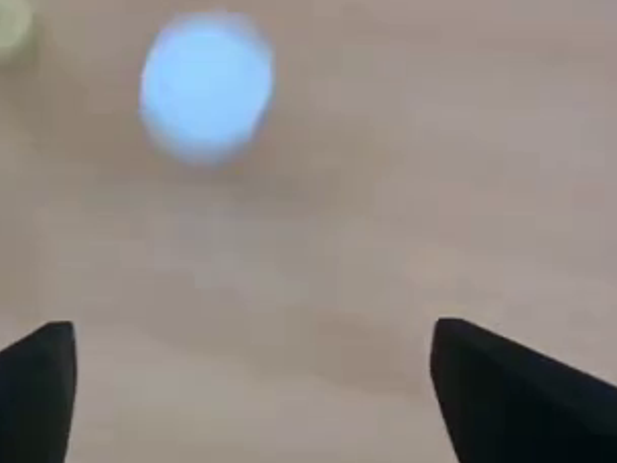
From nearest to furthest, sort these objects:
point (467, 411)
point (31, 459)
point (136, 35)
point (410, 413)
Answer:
point (31, 459), point (467, 411), point (136, 35), point (410, 413)

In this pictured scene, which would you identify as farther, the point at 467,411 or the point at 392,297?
the point at 392,297

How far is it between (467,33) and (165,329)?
5.01 inches

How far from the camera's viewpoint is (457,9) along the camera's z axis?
0.652 feet

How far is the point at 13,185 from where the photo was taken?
192 mm

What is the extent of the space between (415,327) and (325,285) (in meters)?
0.032

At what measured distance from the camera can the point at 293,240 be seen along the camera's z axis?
20.6 centimetres

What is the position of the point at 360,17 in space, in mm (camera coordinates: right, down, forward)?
(14, -62, 196)

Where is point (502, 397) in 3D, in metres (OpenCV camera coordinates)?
(0.025, 0.022, 0.092)

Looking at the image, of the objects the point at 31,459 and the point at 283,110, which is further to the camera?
the point at 283,110

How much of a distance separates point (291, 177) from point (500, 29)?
73 mm

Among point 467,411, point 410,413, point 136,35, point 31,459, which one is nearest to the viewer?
point 31,459

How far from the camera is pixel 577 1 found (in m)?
0.203

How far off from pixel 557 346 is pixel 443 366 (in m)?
0.127

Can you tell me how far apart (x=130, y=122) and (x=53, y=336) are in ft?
0.361

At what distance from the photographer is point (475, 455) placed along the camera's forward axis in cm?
10.0

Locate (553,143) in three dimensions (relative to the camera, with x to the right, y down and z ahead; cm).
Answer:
(7.2, -2.6, 21.0)

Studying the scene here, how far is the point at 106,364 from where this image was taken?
207 millimetres

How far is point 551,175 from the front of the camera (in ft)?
0.696

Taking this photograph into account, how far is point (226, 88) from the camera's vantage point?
135 millimetres

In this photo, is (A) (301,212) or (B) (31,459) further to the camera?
(A) (301,212)

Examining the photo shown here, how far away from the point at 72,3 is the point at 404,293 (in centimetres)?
13.3

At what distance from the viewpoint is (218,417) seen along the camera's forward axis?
215 mm
